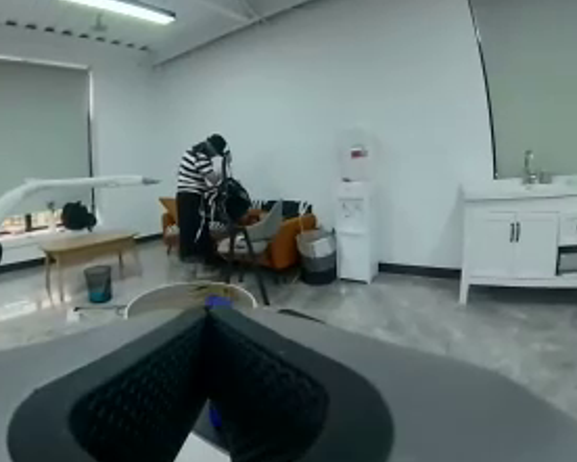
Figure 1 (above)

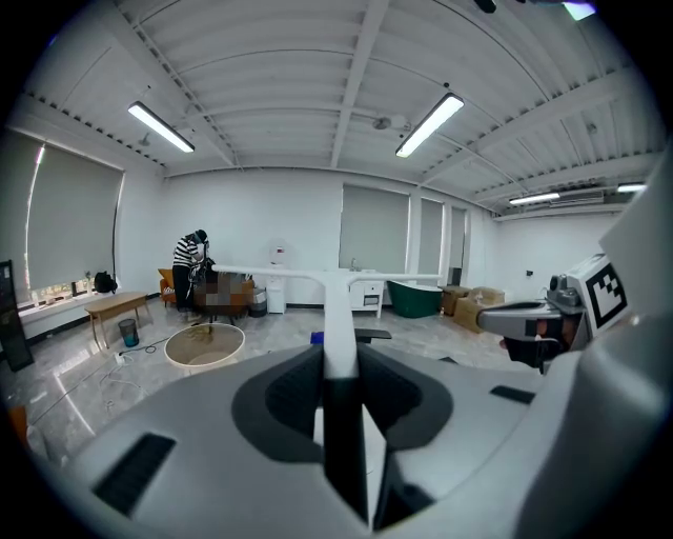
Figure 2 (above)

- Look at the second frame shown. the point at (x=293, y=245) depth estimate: 2.8 m
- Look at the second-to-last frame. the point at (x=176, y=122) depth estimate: 3.9 m
